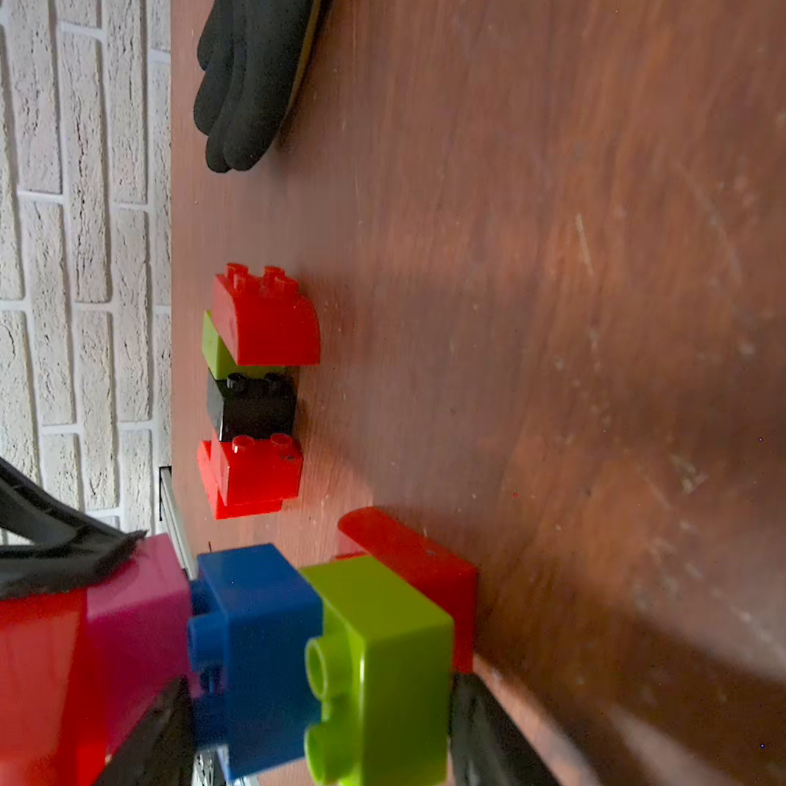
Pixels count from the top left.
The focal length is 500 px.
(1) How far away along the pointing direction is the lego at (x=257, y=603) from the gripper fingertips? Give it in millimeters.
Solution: Roughly 9 mm ahead of the tips.
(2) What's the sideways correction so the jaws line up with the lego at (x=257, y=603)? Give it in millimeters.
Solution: I'd say 15 mm left.
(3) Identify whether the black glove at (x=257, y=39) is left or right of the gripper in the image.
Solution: That's left.
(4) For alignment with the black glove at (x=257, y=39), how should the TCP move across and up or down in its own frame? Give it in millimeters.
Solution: Go 25 mm left and 120 mm up.
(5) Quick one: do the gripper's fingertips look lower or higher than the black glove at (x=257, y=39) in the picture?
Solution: In the picture, the gripper's fingertips appear lower than the black glove at (x=257, y=39).
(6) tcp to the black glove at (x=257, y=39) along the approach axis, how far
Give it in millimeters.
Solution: Approx. 138 mm.
